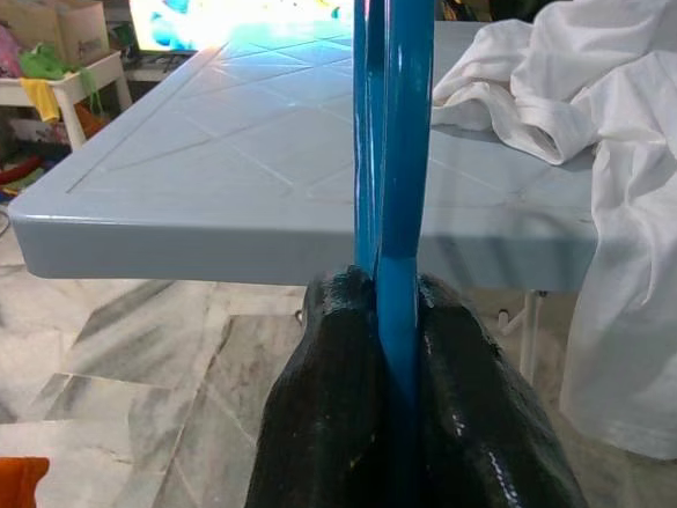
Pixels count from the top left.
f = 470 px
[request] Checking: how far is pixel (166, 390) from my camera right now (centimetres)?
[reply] It's 107.8 cm away.
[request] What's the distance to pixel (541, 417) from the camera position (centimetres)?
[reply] It's about 6.1 cm away.
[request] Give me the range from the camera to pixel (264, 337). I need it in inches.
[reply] Its depth is about 47.4 in.
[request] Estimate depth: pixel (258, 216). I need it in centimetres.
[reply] 24.5 cm from the camera.
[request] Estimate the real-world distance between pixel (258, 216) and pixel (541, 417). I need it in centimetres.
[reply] Roughly 20.1 cm.
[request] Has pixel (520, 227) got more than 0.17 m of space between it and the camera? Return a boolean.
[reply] true
